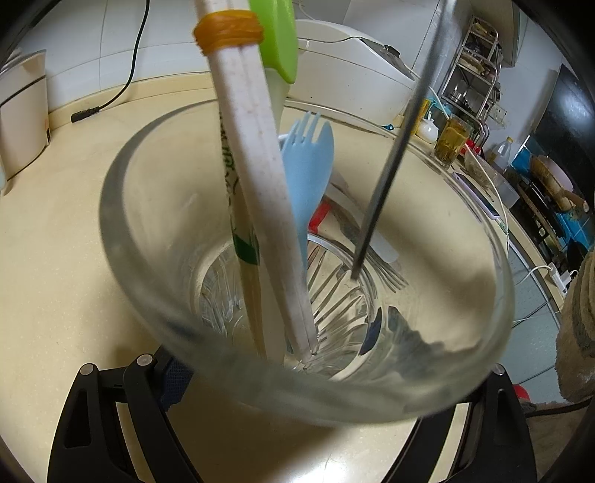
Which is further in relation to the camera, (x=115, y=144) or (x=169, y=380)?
(x=115, y=144)

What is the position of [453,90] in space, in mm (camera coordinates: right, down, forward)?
(606, -598, 532)

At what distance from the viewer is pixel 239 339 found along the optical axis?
0.12 meters

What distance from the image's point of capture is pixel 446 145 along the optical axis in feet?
1.34

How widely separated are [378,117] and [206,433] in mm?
516

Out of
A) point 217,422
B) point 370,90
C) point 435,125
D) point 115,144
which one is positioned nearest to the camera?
point 217,422

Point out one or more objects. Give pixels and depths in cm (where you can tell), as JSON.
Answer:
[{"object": "blue spork", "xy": [309, 167], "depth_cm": 6.5}, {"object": "metal fork", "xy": [376, 260]}, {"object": "green brush", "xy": [277, 41]}, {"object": "clear glass cup", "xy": [156, 282]}]

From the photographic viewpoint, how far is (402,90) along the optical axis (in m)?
0.33

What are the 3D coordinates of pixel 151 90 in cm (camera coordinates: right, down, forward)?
(-30.5, -34.6, 33.2)

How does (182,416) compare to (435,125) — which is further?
(435,125)

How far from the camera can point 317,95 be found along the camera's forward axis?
0.37m

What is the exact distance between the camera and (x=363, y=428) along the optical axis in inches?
3.91

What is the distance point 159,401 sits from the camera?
0.06 metres

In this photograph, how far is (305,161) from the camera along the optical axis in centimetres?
6.4

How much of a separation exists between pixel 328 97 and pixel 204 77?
301 mm

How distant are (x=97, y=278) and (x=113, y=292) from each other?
0.063ft

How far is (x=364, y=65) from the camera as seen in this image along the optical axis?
0.28 metres

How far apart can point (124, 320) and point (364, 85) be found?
45.3 centimetres
